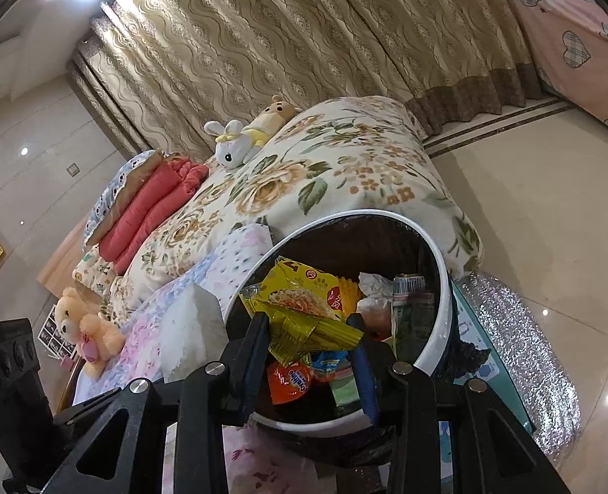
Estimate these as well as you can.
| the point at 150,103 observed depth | 53.8in. |
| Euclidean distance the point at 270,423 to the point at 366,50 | 57.9in. |
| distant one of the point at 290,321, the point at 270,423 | The point at 270,423. |
